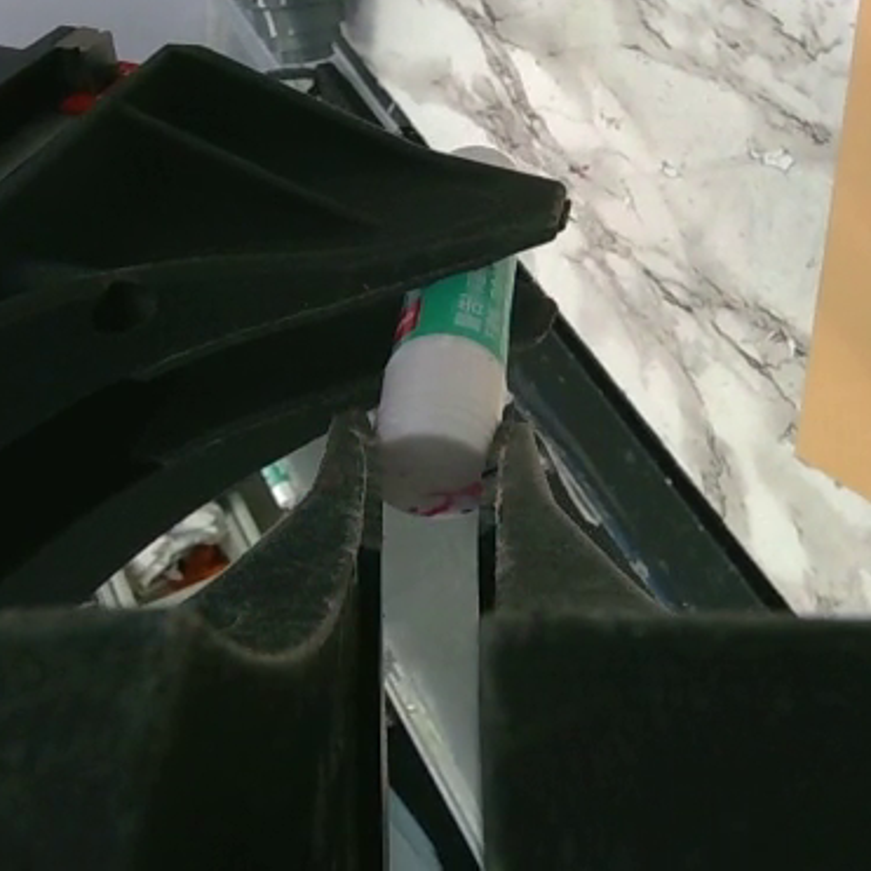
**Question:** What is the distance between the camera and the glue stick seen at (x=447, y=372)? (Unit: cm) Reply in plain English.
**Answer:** From the lens, the glue stick seen at (x=447, y=372) is about 14.2 cm away.

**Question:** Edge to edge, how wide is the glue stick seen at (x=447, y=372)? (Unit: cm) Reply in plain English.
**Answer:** The width of the glue stick seen at (x=447, y=372) is 1.9 cm.

